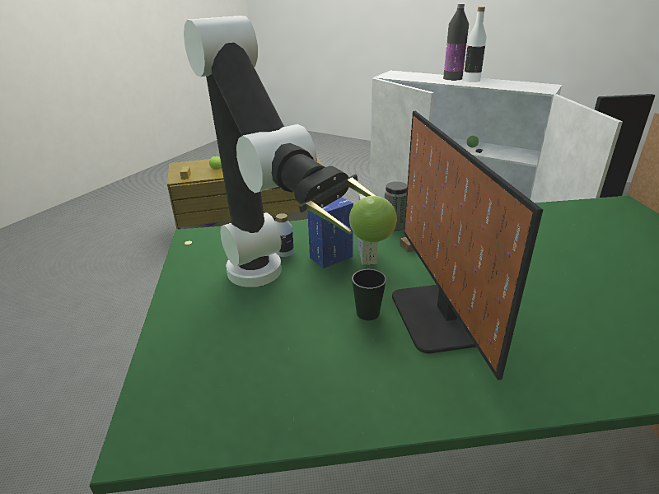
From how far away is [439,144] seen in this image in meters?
0.939

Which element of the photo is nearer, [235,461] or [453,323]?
[235,461]

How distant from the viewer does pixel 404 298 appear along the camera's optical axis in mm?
1105

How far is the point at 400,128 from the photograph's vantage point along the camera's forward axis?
215.7cm

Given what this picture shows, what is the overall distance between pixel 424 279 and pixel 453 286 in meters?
0.243

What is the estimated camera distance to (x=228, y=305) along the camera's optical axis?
1.109m

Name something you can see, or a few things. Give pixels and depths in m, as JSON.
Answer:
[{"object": "monitor", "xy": [464, 249], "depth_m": 0.875}, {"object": "cup", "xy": [368, 295], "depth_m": 1.006}, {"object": "box", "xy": [329, 236], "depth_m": 1.203}, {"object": "bottle", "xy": [285, 235], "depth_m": 1.261}]

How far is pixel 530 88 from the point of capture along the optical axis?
196.8 centimetres

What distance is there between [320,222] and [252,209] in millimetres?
177

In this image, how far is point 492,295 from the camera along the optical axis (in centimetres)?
78.3

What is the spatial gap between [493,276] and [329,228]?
0.509m

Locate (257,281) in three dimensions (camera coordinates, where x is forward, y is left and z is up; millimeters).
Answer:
(1160, 181, -86)

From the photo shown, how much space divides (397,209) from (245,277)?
0.499 m

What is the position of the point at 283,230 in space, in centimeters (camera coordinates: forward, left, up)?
(125.4, 12.4, 4.6)

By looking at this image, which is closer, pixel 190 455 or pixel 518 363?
pixel 190 455

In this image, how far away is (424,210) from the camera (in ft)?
3.493

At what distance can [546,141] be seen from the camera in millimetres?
1948
